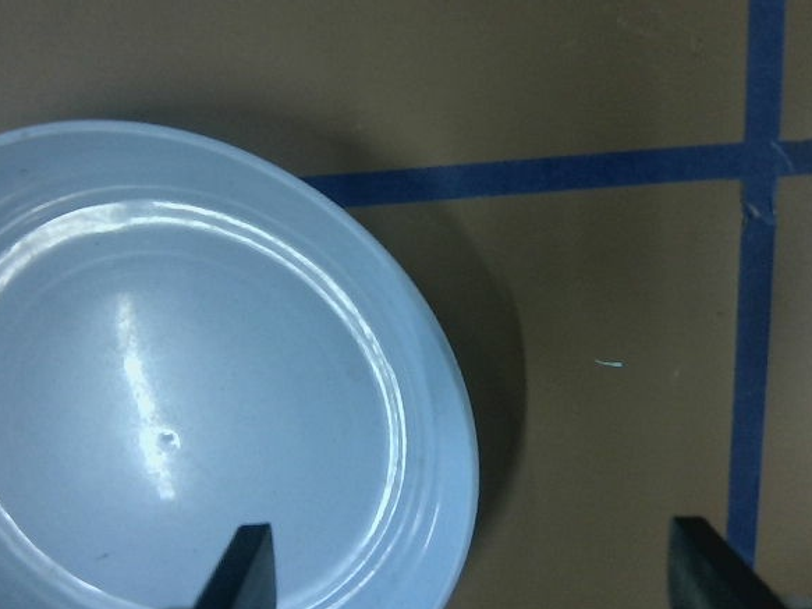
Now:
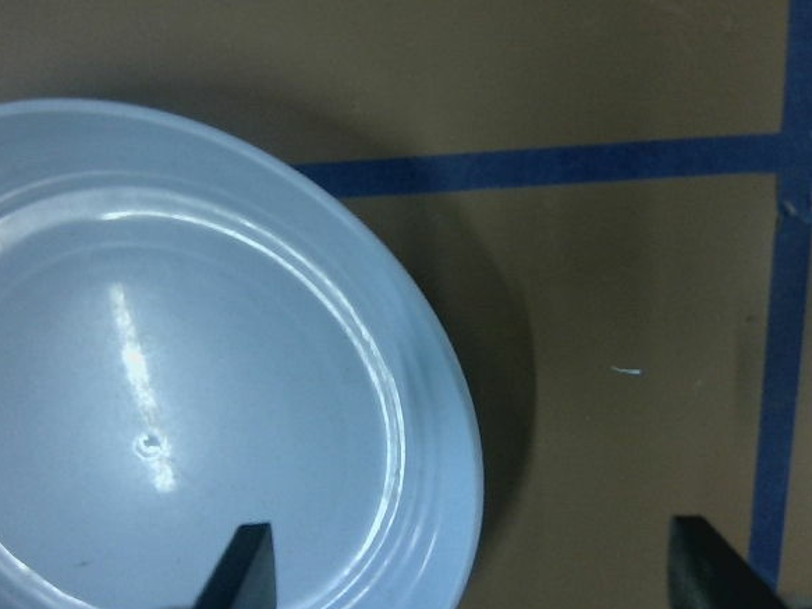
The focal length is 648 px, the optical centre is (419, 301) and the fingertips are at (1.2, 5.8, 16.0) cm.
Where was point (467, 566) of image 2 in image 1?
[464, 548]
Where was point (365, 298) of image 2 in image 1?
[368, 300]
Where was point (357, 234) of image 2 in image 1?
[361, 241]
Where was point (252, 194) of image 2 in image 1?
[263, 204]
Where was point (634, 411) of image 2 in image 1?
[617, 401]
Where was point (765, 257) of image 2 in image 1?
[732, 256]
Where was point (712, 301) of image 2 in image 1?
[686, 298]
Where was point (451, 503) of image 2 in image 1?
[449, 490]
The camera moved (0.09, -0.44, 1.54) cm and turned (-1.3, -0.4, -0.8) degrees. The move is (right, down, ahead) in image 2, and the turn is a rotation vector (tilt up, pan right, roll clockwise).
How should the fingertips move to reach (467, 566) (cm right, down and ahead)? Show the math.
In image 1: (464, 548)
Lens distortion: small
Corrected for the turn = (464, 548) rotated by (1.3, 0.4, 0.8) degrees = (465, 532)
Parallax in y = 532 - 566 = -34 px
Pixels from centre = 532 - 301 = 231 px
Depth = (focal length * move down - pixels from centre * move ahead) / parallax = (648 * (-0.44) - 231 * 1.54) / (-34) = (-285.12 - 355.74) / (-34) = -640.86 / (-34) = 18.8 cm
Right of the camera = (x - centre x) * depth / focal length = (467 - 419) * 18.8 / 648 = 1.4 cm
Down from the camera = (y - centre y) * depth / focal length = (566 - 301) * 18.8 / 648 = 7.7 cm
From the fingertips = (right, down, depth) - fingertips = (1.4, 7.7, 18.8) - (1.2, 5.8, 16.0) = (0.2, 1.9, 2.8) cm
Would the fingertips close on that exact spot? no
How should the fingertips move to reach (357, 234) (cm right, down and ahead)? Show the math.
In image 1: (361, 241)
Lens distortion: small
Corrected for the turn = (361, 241) rotated by (1.3, 0.4, 0.8) degrees = (366, 225)
Parallax in x = 366 - 357 = 9 px, too small to triangulate
Depth ≈ 16.5 cm
Right of the camera = (x - centre x) * depth / focal length = (357 - 419) * 16.5 / 648 = -1.6 cm
Down from the camera = (y - centre y) * depth / focal length = (234 - 301) * 16.5 / 648 = -1.7 cm
From the fingertips = (right, down, depth) - fingertips = (-1.6, -1.7, 16.5) - (1.2, 5.8, 16.0) = (-2.8, -7.5, 0.5) cm
Would the fingertips close on that exact spot? no
